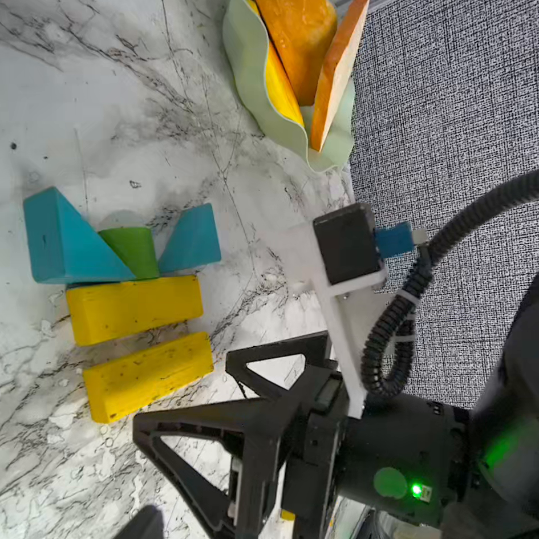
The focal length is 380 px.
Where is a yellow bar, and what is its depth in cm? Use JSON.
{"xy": [133, 380], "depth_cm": 22.1}
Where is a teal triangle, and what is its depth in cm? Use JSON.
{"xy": [73, 254], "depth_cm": 18.2}
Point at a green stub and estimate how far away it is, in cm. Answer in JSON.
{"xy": [130, 243], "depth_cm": 22.6}
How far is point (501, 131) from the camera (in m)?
0.566
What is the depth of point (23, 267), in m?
0.189
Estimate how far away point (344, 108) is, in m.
0.447
